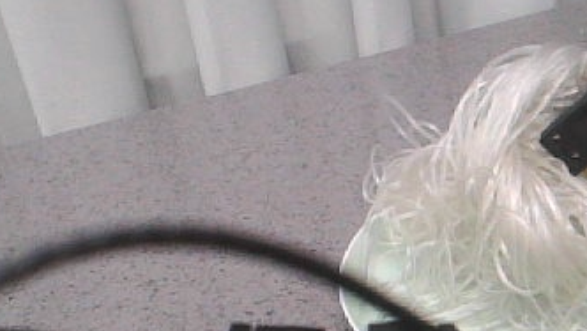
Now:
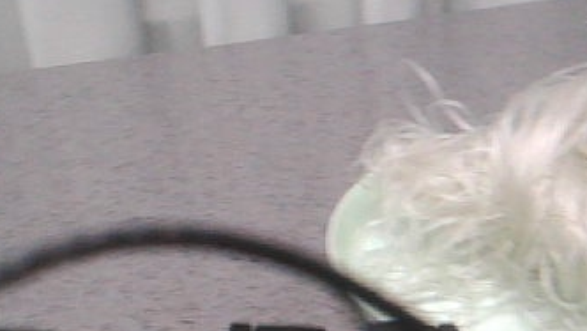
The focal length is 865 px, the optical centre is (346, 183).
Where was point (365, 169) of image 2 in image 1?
[366, 204]
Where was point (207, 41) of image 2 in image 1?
[208, 91]
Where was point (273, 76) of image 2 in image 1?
[274, 120]
